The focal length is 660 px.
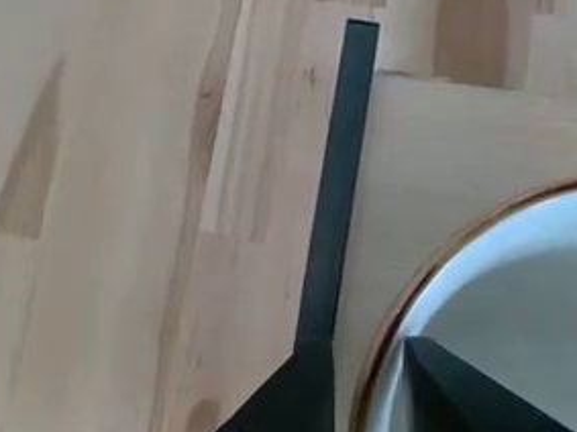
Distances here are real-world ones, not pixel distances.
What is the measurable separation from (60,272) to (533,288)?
31.3 cm

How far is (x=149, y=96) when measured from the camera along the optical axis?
406 mm

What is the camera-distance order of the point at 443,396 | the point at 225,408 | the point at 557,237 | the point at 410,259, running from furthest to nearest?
the point at 225,408
the point at 410,259
the point at 557,237
the point at 443,396

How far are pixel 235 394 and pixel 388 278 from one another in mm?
171

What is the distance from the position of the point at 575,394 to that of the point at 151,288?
0.911 feet

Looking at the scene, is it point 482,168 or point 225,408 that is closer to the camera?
point 482,168

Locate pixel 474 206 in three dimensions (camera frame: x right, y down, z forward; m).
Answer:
(0.064, -0.003, 0.226)

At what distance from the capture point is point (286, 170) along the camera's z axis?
38.8cm

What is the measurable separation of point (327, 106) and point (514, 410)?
33.0 cm

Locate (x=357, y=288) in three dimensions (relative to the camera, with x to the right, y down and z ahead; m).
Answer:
(0.024, 0.025, 0.222)

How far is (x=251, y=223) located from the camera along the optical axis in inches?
15.05

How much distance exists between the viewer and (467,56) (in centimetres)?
39.3

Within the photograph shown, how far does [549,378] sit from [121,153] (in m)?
0.31

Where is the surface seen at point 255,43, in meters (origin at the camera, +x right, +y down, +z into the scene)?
(-0.019, -0.104, 0.407)

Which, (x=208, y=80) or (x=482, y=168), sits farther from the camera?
(x=208, y=80)

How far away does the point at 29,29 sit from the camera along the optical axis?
42.3 cm

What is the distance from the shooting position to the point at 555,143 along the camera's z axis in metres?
0.23

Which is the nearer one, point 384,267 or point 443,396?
point 443,396

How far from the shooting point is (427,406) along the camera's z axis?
0.288ft

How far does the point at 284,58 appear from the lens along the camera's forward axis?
15.88 inches

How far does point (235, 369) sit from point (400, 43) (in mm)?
214

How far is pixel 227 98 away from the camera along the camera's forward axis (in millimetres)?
401

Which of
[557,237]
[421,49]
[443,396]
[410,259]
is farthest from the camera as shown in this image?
[421,49]
